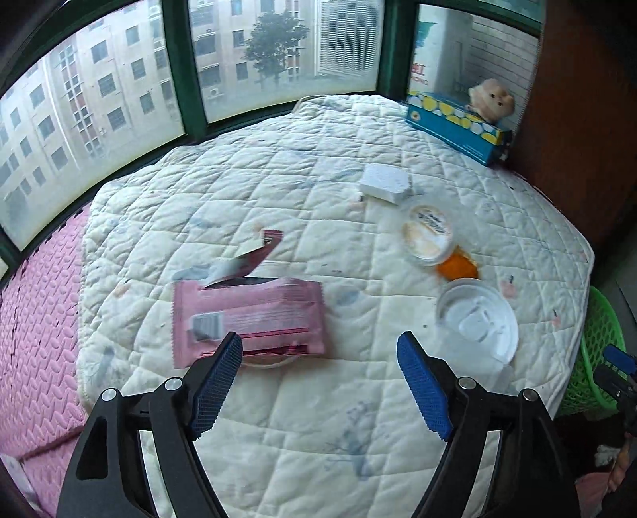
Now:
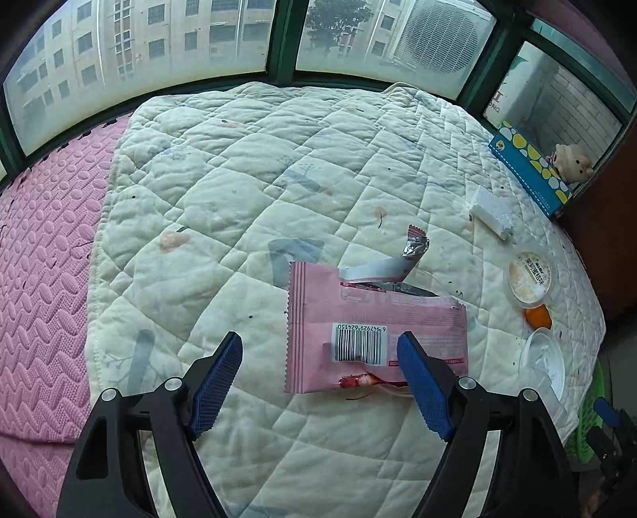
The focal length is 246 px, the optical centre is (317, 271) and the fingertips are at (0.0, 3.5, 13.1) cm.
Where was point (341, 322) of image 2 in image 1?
[197, 314]
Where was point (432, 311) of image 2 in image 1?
[263, 292]
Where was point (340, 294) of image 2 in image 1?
[198, 296]
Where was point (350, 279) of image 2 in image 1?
[206, 284]
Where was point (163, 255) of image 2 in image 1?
[116, 300]
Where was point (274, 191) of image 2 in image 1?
[182, 237]
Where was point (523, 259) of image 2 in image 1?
[416, 217]
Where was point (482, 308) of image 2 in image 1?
[373, 279]
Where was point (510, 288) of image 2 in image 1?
[407, 250]
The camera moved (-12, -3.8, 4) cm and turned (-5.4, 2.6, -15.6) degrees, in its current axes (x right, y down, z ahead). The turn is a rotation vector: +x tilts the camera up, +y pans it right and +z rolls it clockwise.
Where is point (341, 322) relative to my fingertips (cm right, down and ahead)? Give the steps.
In image 1: (197, 314)
Lens distortion: too large to triangulate
Depth: about 13.3 cm
Right of the camera = (x - centre x) * depth / focal length = (341 - 317) * 13.3 / 246 = 1.3 cm
Down from the camera = (y - centre y) * depth / focal length = (322 - 271) * 13.3 / 246 = 2.8 cm
Offset = (right, down, depth) - fingertips = (1.3, 2.8, 13.3) - (0.0, 3.5, 13.1) = (1.3, -0.7, 0.2) cm
Would closing now pinch that exact spot? yes
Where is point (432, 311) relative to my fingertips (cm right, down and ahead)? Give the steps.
In image 1: (263, 292)
Lens distortion: small
With the camera's turn undone = (263, 292) rotated by (5.4, -2.6, 15.6) degrees = (251, 252)
Parallax in x = 251 - 432 = -181 px
Pixels from centre = 251 - 317 = -66 px
Depth = (focal length * move right - pixels from centre * move ahead) / parallax = (246 * (-12) - (-66) * 4) / (-181) = (-2952 - (-264)) / (-181) = -2688 / (-181) = 14.9 cm
Right of the camera: about 7.6 cm
Down from the camera: about 2.7 cm
Offset = (right, down, depth) - fingertips = (7.6, 2.7, 14.9) - (0.0, 3.5, 13.1) = (7.6, -0.8, 1.8) cm
Would closing now pinch that exact spot? no
